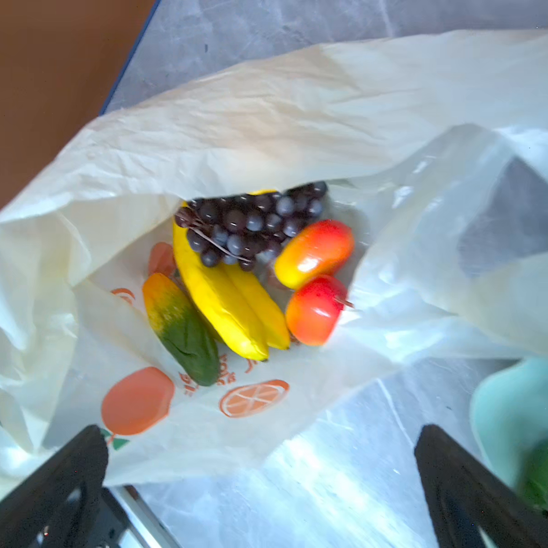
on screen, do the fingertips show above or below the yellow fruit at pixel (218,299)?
below
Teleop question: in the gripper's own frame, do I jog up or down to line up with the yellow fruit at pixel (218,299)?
down
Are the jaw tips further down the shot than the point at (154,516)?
no
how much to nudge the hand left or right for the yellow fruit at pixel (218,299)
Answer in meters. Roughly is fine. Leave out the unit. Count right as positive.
-0.04
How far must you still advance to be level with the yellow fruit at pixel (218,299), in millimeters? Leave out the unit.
168
